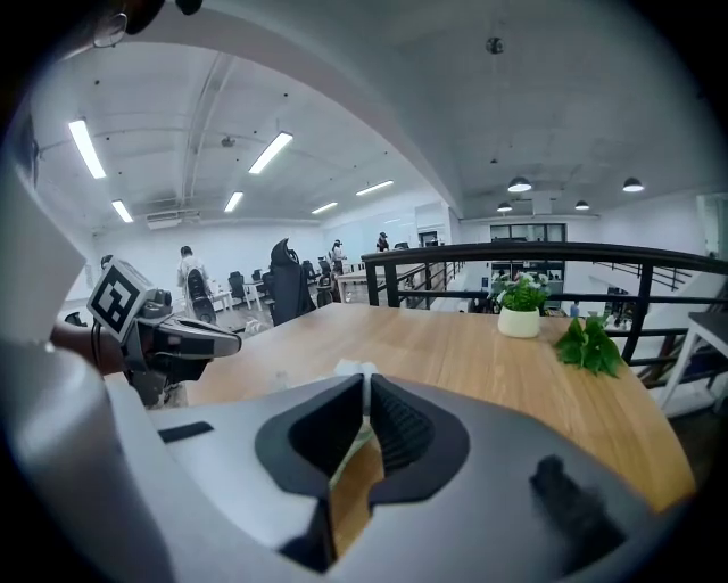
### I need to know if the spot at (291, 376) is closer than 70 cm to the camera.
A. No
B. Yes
B

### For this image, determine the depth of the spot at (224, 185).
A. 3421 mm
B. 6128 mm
A

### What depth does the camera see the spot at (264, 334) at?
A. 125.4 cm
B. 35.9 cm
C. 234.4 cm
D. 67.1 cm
D

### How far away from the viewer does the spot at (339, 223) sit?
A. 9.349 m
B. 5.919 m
B

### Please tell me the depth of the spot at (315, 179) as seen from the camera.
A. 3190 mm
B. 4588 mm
B

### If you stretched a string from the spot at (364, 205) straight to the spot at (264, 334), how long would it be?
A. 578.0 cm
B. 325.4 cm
A

